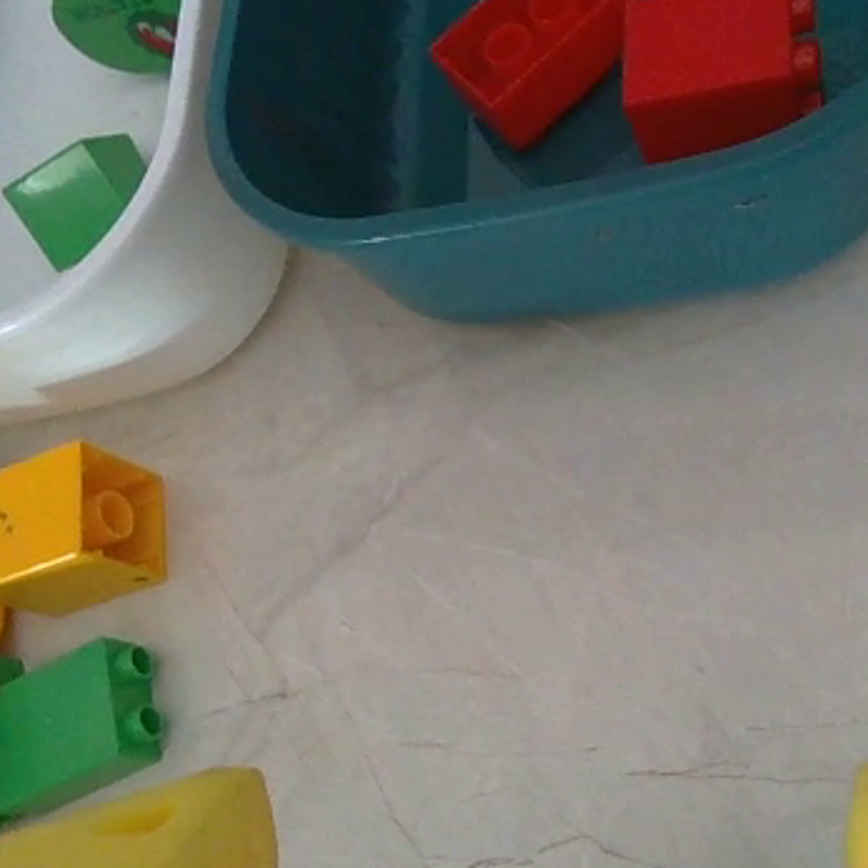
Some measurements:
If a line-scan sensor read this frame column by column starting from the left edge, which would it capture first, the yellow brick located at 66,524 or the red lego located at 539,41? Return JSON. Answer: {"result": "the yellow brick"}
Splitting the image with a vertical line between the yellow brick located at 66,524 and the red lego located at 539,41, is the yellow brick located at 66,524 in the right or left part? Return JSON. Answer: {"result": "left"}
